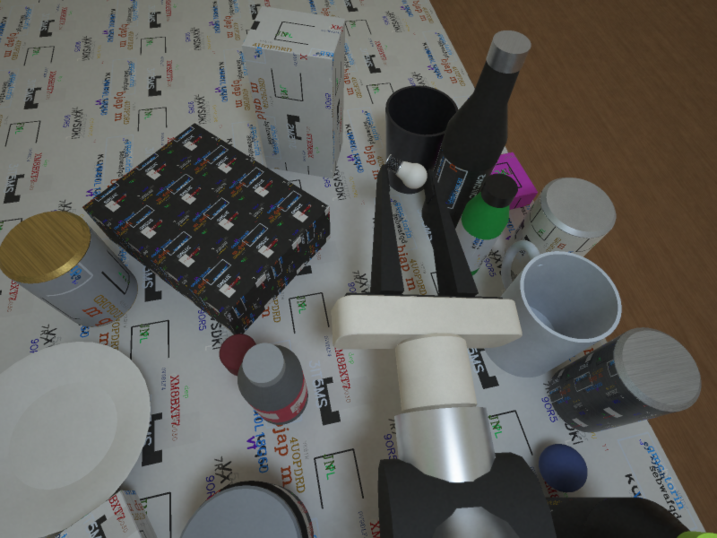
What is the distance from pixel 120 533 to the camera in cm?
33.0

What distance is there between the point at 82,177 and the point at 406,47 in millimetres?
522

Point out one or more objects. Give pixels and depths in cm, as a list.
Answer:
- cup (416, 118): 51.5 cm
- box (213, 225): 43.2 cm
- can (68, 268): 35.4 cm

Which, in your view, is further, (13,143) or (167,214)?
(13,143)

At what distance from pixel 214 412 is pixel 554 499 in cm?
31.4

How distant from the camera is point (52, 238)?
0.364m

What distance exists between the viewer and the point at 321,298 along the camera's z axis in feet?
1.538

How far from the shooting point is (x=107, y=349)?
0.409 m

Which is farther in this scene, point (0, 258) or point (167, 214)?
point (167, 214)

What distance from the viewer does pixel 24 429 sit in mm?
387

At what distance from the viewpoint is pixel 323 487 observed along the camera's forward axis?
37.9 centimetres

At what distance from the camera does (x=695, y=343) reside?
1188 millimetres

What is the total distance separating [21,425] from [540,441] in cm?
49.1

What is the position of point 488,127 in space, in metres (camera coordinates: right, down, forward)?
(0.117, -0.128, 0.379)

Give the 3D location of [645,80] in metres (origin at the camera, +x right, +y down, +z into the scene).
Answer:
(1.200, -0.788, 1.748)

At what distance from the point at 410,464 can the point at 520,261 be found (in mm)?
286

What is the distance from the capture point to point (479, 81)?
0.359m
